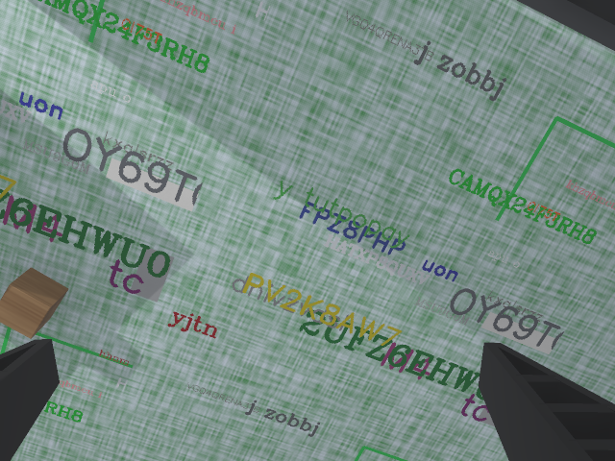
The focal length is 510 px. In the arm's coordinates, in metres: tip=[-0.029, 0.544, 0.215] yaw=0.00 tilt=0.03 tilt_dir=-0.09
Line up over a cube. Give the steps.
Cube: pixel (30, 302)
Where the gripper would land: (287, 156)
Error right in the image ≈ -0.184 m
Error up in the image ≈ -0.098 m
Image right, in the arm's axes = (cos(yaw), sin(yaw)) = (cos(0.00), sin(0.00)) = (1.000, 0.000)
Image up, in the arm's axes = (-sin(yaw), cos(yaw)) = (0.000, 1.000)
Move = error right * image right + error up * image up = -0.184 * (1.000, 0.000) + (-0.098) * (0.000, 1.000) = (-0.184, -0.098) m
Target = tip + move = (-0.029, 0.544) + (-0.184, -0.098) = (-0.213, 0.446) m
Distance to move = sqrt((-0.184)^2 + (-0.098)^2) = 0.208 m
Lined up before the move (within 0.02 m)? 0.208 >= 0.02, so no
